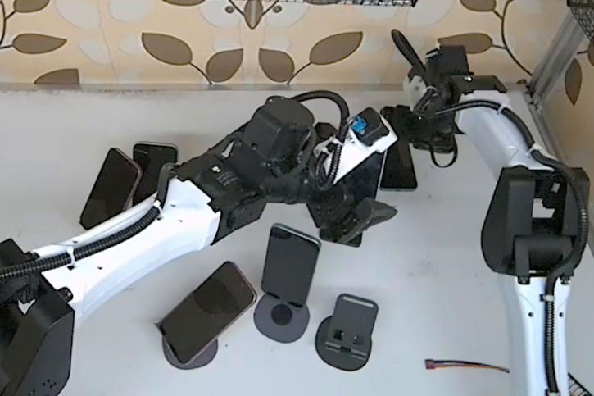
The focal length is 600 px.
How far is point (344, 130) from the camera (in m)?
0.657
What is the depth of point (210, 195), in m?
0.594
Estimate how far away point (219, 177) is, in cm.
61.2
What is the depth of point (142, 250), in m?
0.530
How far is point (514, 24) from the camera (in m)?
1.154
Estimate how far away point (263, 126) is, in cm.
62.2
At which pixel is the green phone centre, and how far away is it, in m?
(295, 255), 0.794 m
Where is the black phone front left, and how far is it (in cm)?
(196, 320), 85.4 cm
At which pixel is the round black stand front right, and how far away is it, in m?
(333, 339), 0.845 m
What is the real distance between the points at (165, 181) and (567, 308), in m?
0.478
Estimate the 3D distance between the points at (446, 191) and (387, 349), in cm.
32.0
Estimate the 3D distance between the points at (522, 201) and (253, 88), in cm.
67.8
